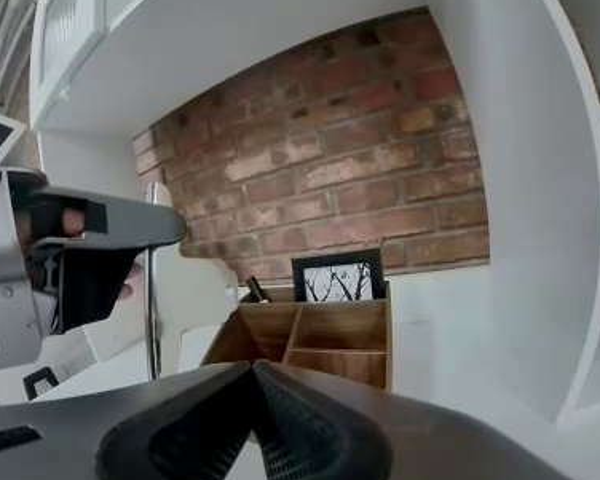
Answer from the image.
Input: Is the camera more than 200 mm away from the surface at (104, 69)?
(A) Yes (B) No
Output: A
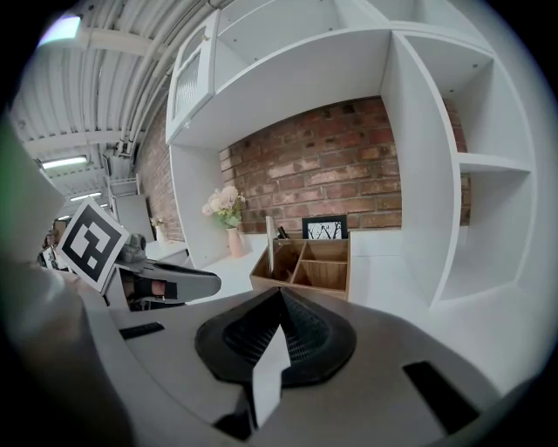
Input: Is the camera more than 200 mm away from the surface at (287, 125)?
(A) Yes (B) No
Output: A
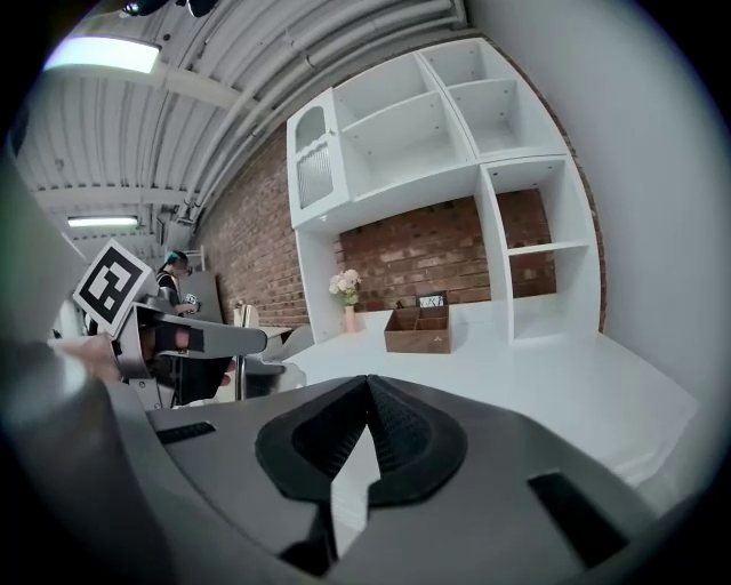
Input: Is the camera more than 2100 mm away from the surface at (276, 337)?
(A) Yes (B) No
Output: B
